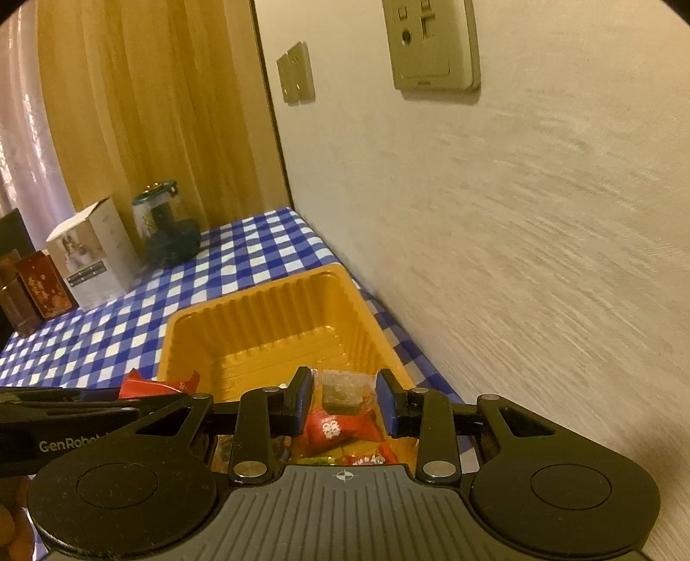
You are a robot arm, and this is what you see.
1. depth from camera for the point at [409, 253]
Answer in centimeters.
29.4 centimeters, roughly.
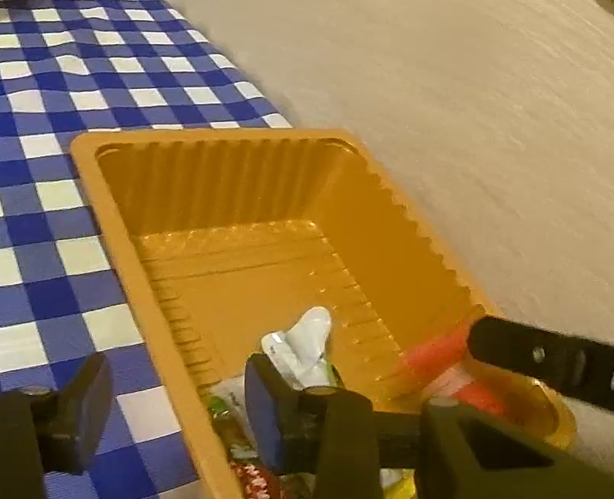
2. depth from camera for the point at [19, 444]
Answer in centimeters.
7.4 centimeters, roughly.
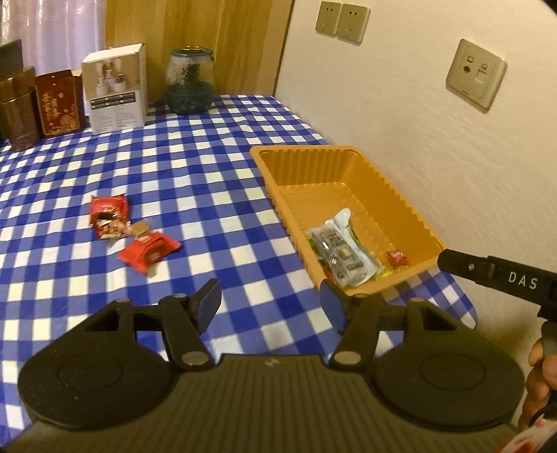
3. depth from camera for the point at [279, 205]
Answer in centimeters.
30.8 centimeters, roughly.
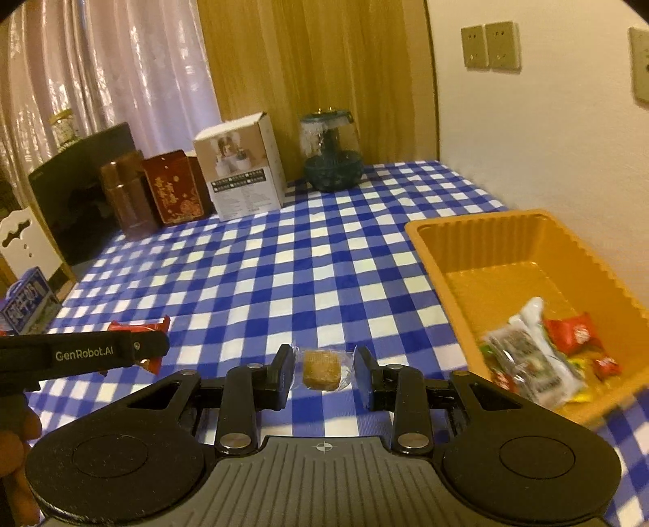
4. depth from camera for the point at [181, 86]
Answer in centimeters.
116.6 centimeters, roughly.
